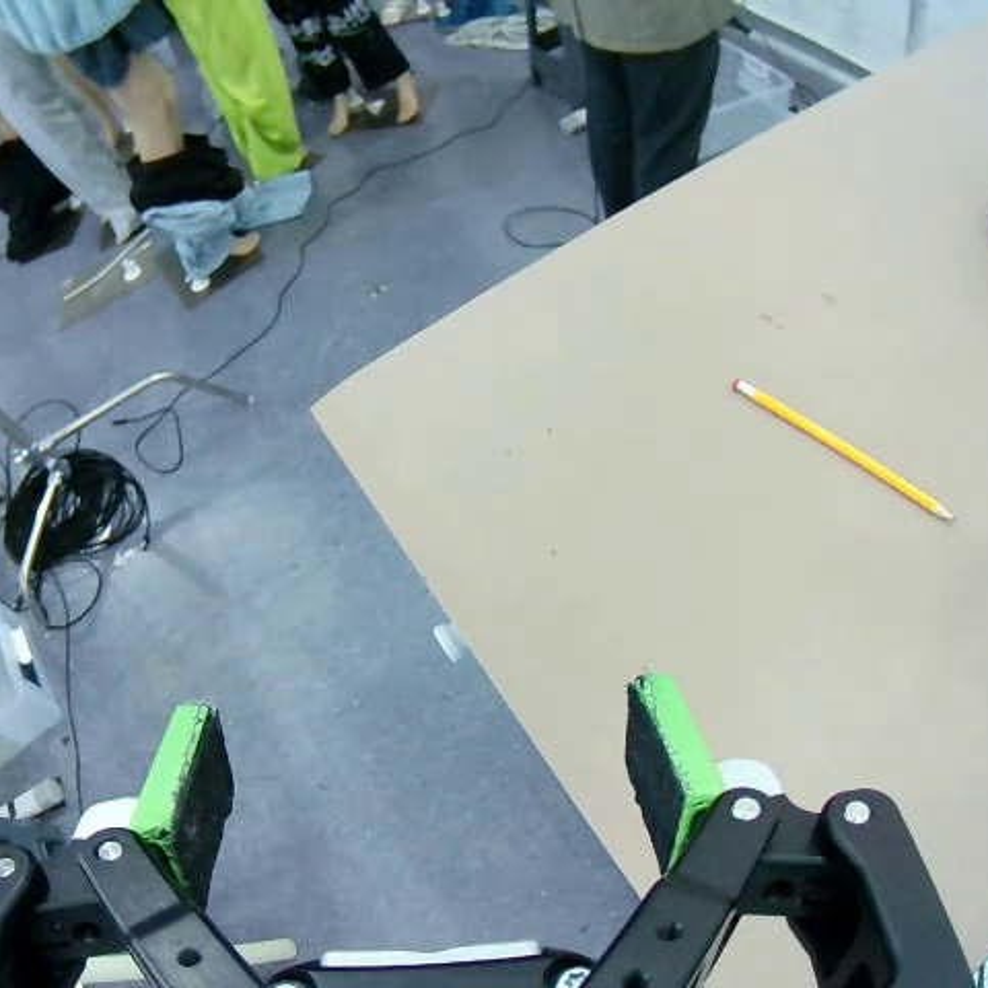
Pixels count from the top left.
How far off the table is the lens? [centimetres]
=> 42.8 cm
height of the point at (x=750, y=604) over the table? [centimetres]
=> 0.0 cm
